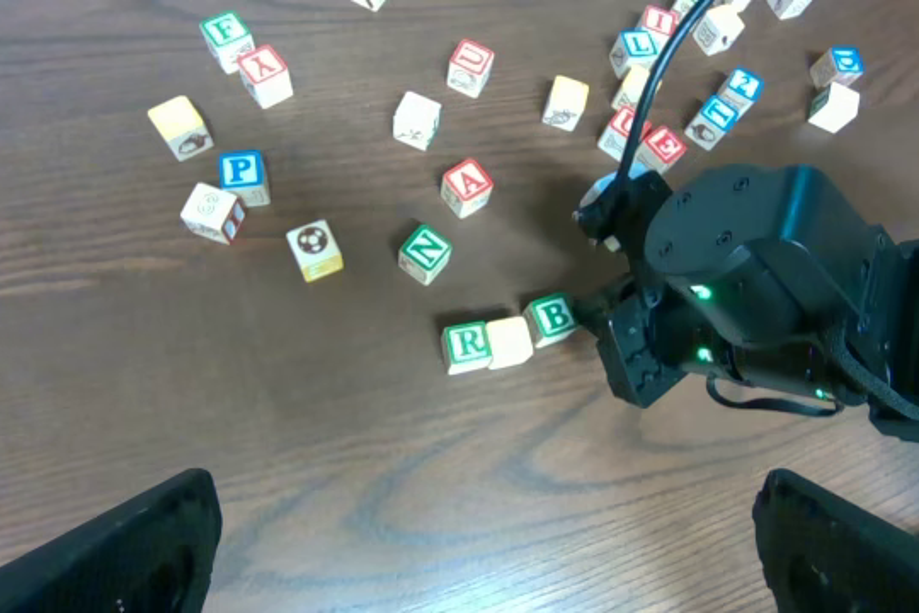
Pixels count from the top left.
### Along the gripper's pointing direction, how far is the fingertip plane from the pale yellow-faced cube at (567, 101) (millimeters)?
432 millimeters

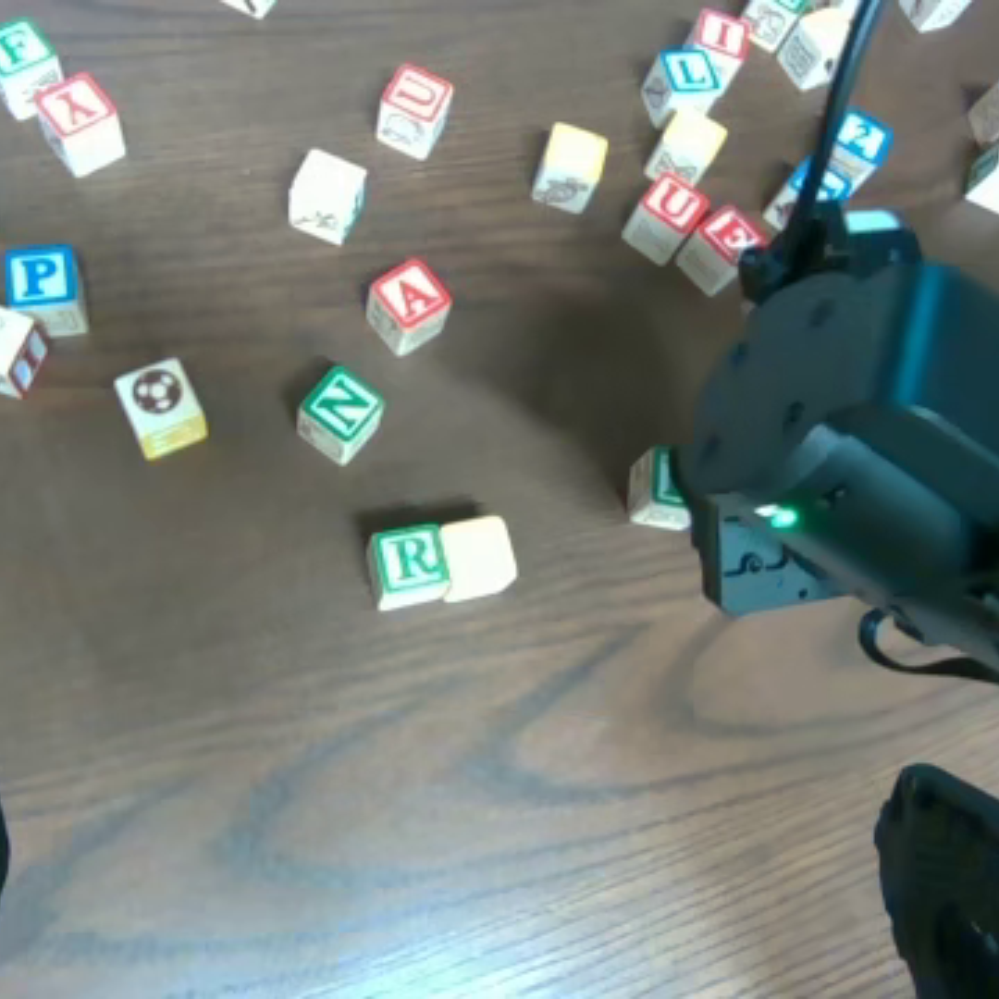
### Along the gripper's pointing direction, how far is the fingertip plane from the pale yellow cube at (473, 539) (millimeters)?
283 millimeters

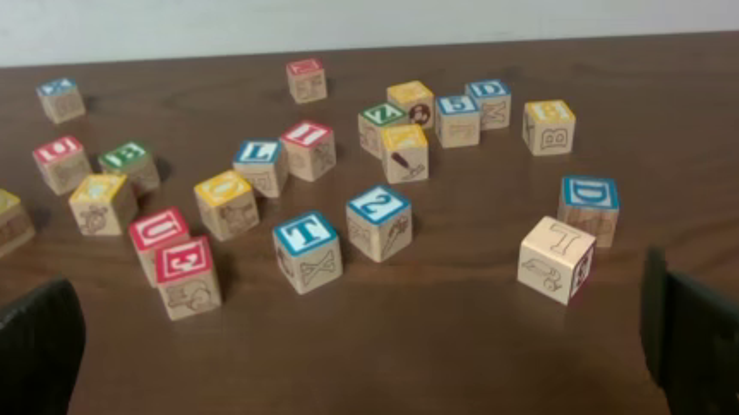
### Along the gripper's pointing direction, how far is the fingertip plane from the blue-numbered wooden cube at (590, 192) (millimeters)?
218 millimeters

